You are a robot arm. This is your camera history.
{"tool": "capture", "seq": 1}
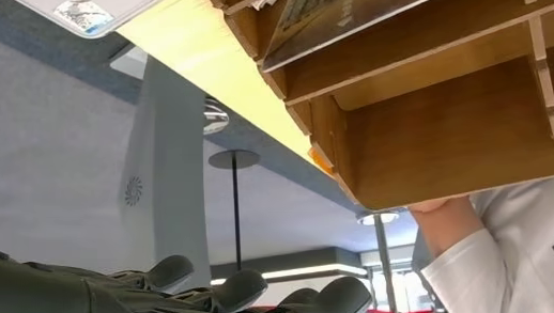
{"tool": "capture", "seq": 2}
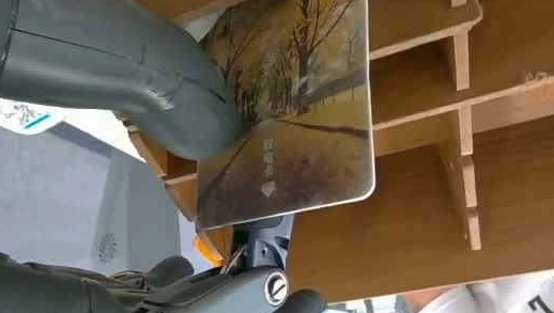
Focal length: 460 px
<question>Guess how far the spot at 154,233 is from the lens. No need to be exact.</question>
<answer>54 inches</answer>
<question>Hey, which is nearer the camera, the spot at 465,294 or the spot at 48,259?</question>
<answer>the spot at 465,294</answer>
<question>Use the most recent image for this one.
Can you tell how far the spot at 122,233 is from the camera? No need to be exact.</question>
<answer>52 inches</answer>
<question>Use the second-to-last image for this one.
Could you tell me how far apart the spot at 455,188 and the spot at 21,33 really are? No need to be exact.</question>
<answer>61 inches</answer>
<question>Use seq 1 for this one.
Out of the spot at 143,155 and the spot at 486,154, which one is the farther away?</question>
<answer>the spot at 143,155</answer>
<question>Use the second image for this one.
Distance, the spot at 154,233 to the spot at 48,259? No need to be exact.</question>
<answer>87 inches</answer>
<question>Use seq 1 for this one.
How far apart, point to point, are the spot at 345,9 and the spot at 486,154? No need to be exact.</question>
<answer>5 inches</answer>
